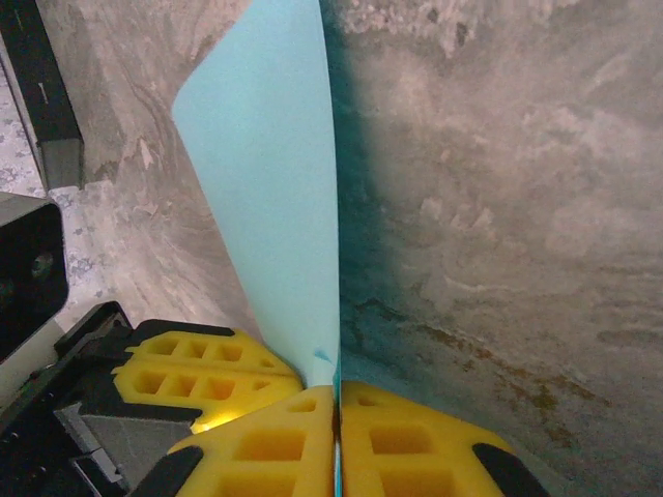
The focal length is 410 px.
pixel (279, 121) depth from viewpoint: 11 cm.
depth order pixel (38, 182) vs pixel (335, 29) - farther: Pixel (38, 182).
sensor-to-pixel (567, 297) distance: 6 cm.
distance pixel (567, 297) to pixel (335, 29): 7 cm.
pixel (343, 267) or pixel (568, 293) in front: Pixel (568, 293).
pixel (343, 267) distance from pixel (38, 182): 75 cm.
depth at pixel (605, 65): 5 cm.
